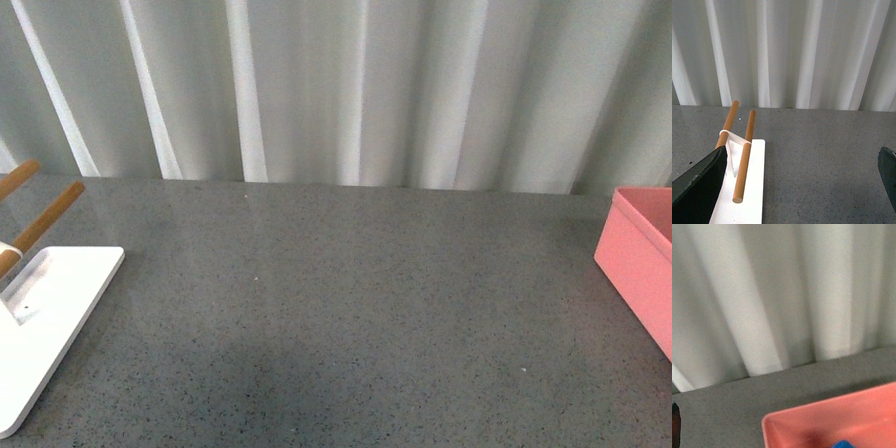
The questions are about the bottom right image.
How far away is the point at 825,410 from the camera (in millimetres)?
451

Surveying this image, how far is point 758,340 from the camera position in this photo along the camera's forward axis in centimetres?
54.7

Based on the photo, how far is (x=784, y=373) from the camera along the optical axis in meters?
0.615

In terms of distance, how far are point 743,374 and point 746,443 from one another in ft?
0.550

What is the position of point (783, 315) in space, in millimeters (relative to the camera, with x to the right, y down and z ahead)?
(-2, -38, 546)

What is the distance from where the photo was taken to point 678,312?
0.486 meters

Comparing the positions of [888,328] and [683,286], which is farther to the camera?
[888,328]

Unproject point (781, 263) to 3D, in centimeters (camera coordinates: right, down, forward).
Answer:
(-0.4, -11.4, 47.3)

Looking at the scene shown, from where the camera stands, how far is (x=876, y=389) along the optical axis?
0.443 metres

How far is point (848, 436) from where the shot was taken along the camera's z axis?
49.8 centimetres

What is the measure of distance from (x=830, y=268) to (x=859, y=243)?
54 mm

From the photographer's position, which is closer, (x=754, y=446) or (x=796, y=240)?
(x=796, y=240)

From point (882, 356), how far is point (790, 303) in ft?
0.732

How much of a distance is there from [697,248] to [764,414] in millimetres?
319

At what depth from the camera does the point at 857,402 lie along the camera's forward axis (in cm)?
45.3

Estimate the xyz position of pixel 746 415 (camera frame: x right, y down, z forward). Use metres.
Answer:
(-0.073, 0.153, 0.563)

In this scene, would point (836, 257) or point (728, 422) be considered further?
point (728, 422)

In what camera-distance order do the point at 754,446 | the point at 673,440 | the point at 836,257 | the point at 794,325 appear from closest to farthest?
1. the point at 673,440
2. the point at 836,257
3. the point at 754,446
4. the point at 794,325

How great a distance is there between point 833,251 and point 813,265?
1.69 inches

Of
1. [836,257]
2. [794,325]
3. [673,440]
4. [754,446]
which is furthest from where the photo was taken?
[794,325]

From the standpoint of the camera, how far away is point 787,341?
59.5 cm

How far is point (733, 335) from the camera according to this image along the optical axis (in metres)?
0.551

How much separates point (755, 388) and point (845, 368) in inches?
7.33
